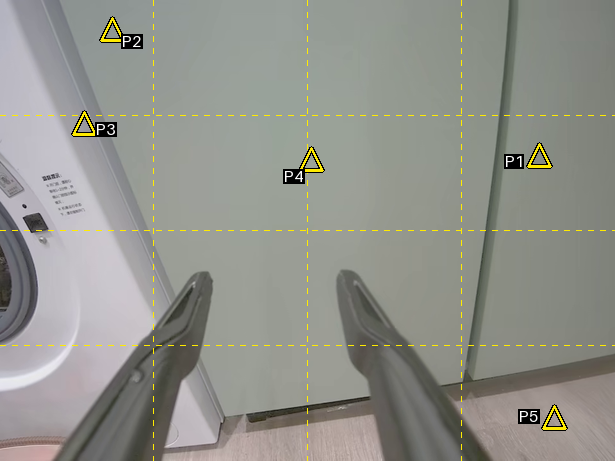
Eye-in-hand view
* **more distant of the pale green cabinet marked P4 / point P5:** point P5
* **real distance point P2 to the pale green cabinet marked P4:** 0.231m
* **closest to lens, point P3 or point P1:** point P3
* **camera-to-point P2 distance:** 0.288m
